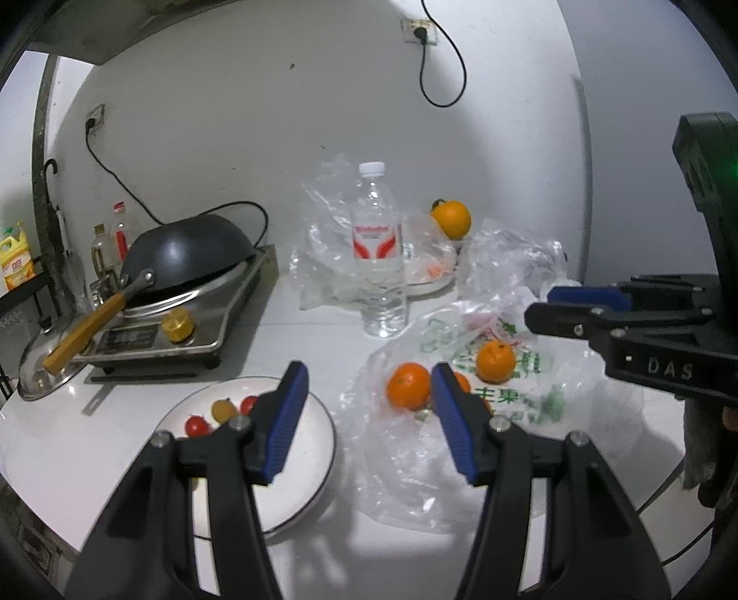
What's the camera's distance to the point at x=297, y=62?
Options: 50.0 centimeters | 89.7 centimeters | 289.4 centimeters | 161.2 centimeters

50.0 centimeters

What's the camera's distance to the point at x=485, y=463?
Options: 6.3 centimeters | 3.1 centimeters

6.3 centimeters

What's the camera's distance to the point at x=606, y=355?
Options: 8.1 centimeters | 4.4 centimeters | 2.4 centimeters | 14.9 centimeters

8.1 centimeters

